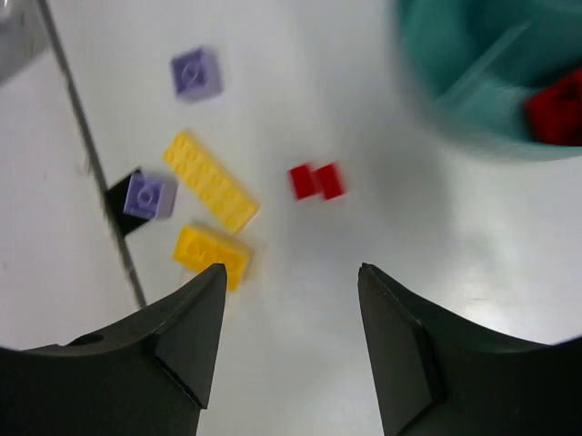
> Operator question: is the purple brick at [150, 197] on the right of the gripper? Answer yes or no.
no
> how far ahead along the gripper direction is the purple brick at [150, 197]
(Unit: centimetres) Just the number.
13.0
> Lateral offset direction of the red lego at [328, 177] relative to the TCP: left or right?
right
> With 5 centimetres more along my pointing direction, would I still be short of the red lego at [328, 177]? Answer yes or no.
yes
